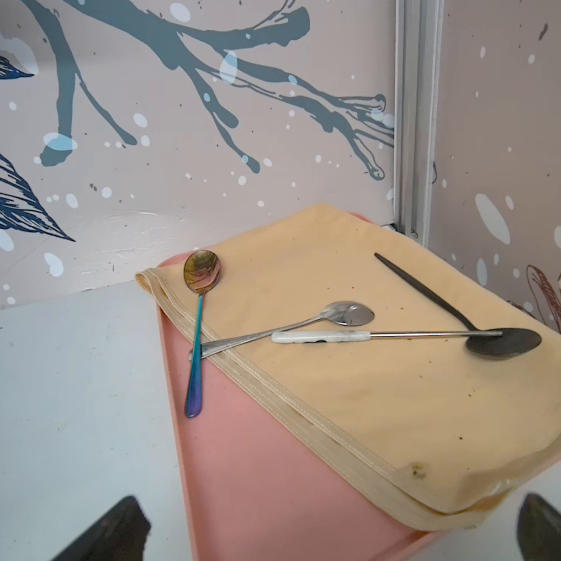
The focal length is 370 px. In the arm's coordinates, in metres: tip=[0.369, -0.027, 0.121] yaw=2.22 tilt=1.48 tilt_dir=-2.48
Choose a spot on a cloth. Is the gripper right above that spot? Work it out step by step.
Cloth: pixel (395, 409)
Where the gripper would land: below the picture
Offset right in the picture: about 0.041 m
Offset up in the picture: about 0.127 m
Picture right, in the arm's axes = (cos(yaw), sin(yaw)) = (cos(2.22), sin(2.22)) = (-0.605, 0.797)
Picture up, in the arm's axes = (-sin(yaw), cos(yaw)) = (-0.797, -0.605)
Move = offset right * picture right + offset up * picture up = 0.041 * (-0.605, 0.797) + 0.127 * (-0.797, -0.605) = (-0.126, -0.044) m
New position = tip + move = (0.369, -0.027) + (-0.126, -0.044) = (0.243, -0.071) m
Length of the move = sqrt((-0.126)^2 + (-0.044)^2) = 0.133 m
Lined up (within 0.02 m)? 0.133 >= 0.02, so no
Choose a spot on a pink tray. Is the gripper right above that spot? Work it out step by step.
Pink tray: pixel (251, 491)
Where the gripper would land: below the picture
Offset right in the picture: about -0.050 m
Offset up in the picture: about 0.076 m
Picture right, in the arm's axes = (cos(yaw), sin(yaw)) = (cos(2.22), sin(2.22)) = (-0.605, 0.797)
Picture up, in the arm's axes = (-sin(yaw), cos(yaw)) = (-0.797, -0.605)
Move = offset right * picture right + offset up * picture up = -0.050 * (-0.605, 0.797) + 0.076 * (-0.797, -0.605) = (-0.030, -0.086) m
New position = tip + move = (0.369, -0.027) + (-0.030, -0.086) = (0.339, -0.113) m
Length of the move = sqrt((-0.030)^2 + (-0.086)^2) = 0.091 m
Lined up (within 0.02 m)? 0.091 >= 0.02, so no
